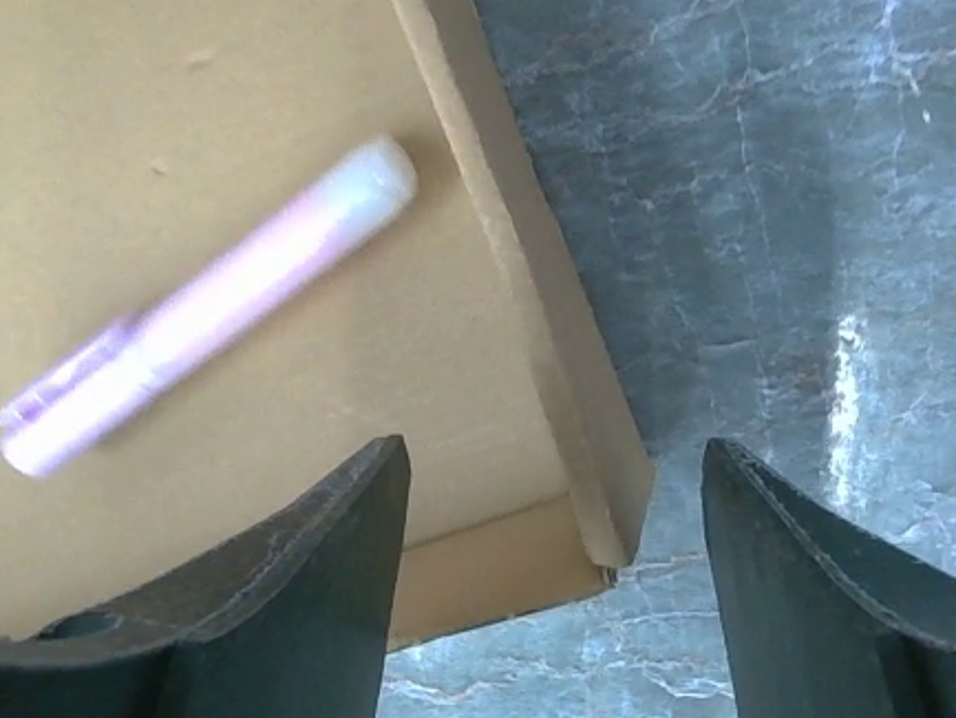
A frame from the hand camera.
[request] On which side, left or right, of the fingers is the cardboard @ (160, 9)?
[reply] left
[request] From the camera, how far is the cardboard @ (160, 9) in centimeters?
[reply] 20.5
